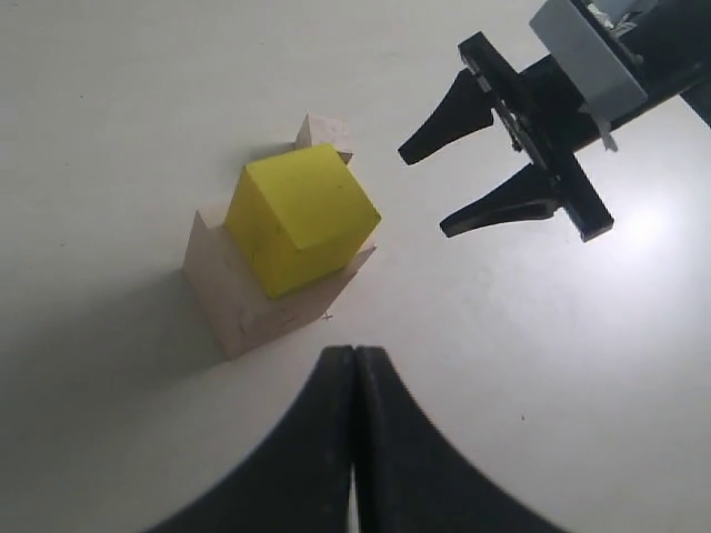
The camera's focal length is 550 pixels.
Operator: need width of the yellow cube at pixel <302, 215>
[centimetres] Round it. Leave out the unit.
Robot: 8
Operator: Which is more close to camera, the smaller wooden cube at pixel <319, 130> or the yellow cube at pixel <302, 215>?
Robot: yellow cube
